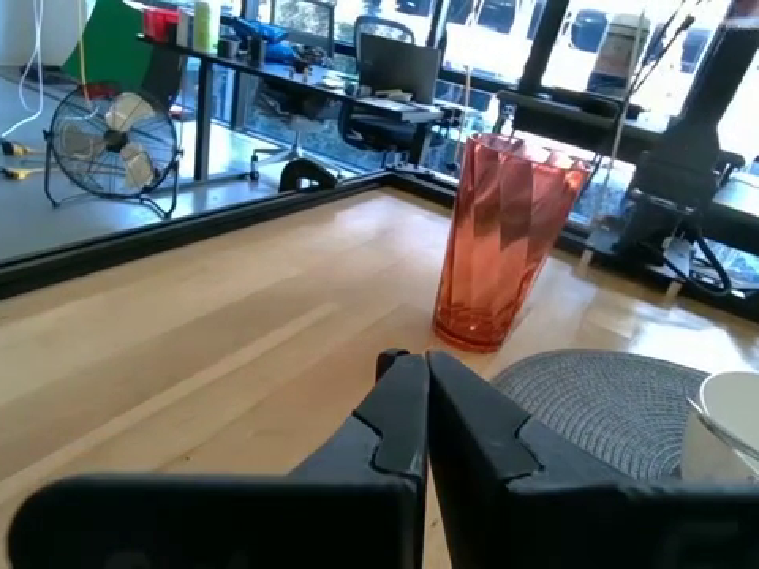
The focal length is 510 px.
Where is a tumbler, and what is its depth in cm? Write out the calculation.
Location: (500, 237)
Edge pixels: (449, 231), (545, 260)
Size in pixels = √((545 - 449)² + (260 - 231)²) = 100 px
Actual size ≈ 7.6 cm
Depth = focal length · actual size / size in pixels = 510 · 7.6 / 100 = 38.8 cm
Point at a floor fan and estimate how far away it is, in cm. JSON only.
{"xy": [113, 143], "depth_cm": 276.7}
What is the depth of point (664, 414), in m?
0.385
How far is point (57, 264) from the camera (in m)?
0.394
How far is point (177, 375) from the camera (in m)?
0.324
